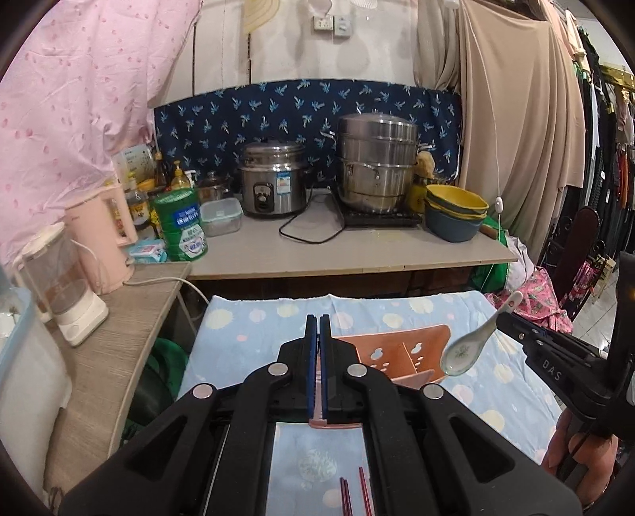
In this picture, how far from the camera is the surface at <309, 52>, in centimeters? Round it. Depth: 82 centimeters.
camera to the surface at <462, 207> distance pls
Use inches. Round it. Somewhere near 25 inches.
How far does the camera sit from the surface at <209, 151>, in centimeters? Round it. The depth is 95 centimeters.
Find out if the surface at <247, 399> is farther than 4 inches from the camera No
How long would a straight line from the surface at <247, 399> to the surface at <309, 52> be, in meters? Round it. Straight line: 1.24 meters.
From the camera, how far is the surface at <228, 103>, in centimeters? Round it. The surface at <228, 103> sits about 83 centimeters away.
